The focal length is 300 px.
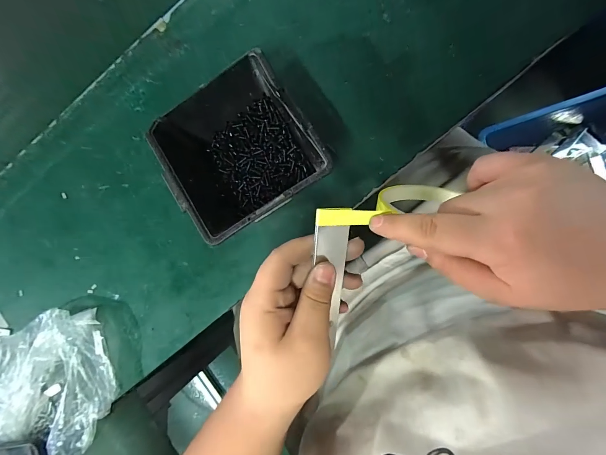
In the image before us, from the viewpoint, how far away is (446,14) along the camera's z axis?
0.28 meters

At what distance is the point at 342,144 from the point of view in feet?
0.95

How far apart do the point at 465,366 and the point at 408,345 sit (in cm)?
4.6

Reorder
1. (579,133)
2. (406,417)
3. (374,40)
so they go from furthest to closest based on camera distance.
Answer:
(579,133) → (374,40) → (406,417)

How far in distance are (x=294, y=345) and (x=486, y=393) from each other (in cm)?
12.9

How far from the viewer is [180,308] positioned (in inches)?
12.10

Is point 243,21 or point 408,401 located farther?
point 243,21

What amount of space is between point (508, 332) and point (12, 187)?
518 millimetres

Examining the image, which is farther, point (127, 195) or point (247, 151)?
point (127, 195)

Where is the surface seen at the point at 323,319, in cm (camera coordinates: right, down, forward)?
(1.4, 6.4, 20.8)

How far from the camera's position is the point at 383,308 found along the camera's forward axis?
308 mm

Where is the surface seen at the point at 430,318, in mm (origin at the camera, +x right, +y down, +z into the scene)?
(114, 81, 270)

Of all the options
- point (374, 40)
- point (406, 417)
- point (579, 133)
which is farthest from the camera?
point (579, 133)

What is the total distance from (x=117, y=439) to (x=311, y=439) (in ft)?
0.65

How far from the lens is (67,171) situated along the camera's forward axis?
0.33 metres

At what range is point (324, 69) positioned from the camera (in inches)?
11.56

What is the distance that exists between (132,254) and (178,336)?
98 millimetres

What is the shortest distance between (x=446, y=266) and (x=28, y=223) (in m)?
0.43

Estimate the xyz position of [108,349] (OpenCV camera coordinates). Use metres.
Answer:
(-0.204, 0.128, 0.316)

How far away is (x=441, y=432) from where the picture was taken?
0.20 metres

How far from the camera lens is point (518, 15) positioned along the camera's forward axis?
0.27 m

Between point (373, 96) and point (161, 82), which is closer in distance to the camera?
point (373, 96)

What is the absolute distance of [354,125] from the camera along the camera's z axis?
11.40 inches
